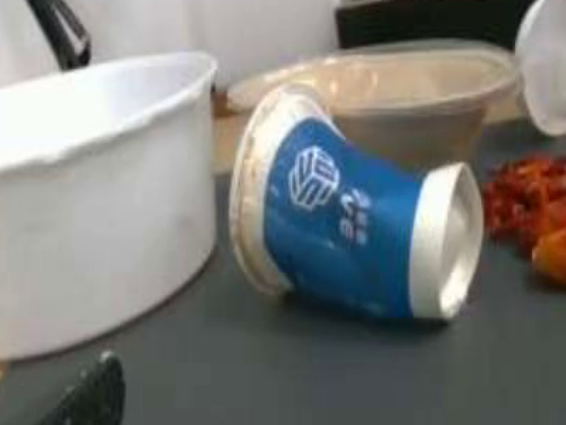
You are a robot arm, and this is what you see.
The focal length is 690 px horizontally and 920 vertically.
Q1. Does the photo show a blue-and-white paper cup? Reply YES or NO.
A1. YES.

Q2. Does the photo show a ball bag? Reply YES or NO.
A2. NO.

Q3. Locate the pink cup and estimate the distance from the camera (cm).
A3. I can't spot any pink cup.

